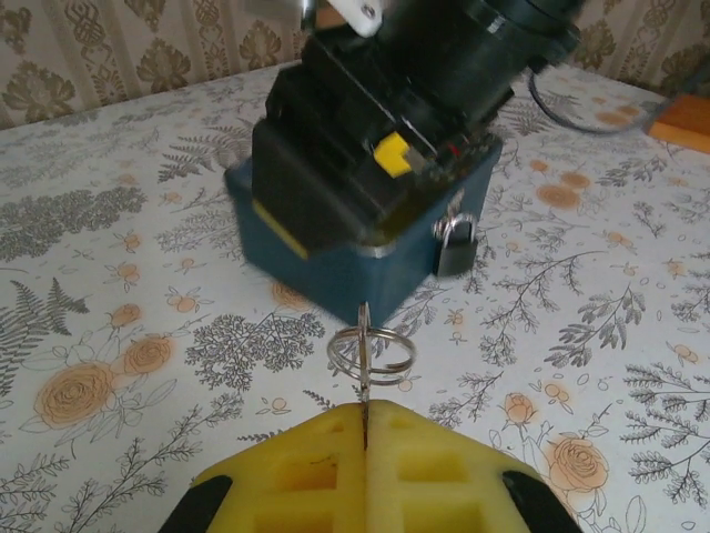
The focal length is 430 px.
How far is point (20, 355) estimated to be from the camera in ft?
0.854

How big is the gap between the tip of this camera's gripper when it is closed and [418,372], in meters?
0.174

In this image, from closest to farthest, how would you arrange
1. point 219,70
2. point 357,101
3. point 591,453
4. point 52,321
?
point 357,101 < point 591,453 < point 52,321 < point 219,70

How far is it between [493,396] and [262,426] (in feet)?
0.434

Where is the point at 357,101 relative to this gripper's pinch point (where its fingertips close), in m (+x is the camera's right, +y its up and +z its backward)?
(-0.002, 0.091, -0.055)

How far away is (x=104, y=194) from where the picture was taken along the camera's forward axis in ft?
1.261

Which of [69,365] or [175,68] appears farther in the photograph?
[175,68]

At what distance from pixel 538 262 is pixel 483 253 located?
0.141 feet

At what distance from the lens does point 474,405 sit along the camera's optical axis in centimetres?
24.6

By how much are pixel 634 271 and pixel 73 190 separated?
480mm

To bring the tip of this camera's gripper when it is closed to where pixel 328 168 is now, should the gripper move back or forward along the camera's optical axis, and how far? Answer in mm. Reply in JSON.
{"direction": "forward", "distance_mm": 71}

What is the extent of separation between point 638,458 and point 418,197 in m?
0.185

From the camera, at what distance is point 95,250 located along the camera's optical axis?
331 mm

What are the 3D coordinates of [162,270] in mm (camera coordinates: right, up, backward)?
(-145, -2, -317)

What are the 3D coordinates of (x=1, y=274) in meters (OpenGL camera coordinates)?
(-0.258, -0.005, -0.309)

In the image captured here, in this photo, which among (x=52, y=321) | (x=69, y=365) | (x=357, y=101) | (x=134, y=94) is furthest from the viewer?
(x=134, y=94)

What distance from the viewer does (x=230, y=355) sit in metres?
0.266

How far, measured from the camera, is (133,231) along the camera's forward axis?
348mm

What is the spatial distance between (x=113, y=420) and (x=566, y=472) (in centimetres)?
24.2

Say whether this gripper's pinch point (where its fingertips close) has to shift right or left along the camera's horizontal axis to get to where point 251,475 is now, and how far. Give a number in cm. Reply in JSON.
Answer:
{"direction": "left", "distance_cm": 1.8}

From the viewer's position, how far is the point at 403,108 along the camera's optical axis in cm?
15.5

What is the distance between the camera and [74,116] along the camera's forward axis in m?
0.495

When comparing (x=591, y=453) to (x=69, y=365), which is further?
(x=69, y=365)

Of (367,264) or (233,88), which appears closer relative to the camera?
(367,264)

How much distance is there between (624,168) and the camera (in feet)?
1.470

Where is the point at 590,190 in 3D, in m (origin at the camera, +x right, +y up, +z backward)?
(0.224, 0.074, -0.414)

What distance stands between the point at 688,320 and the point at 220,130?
1.527 ft
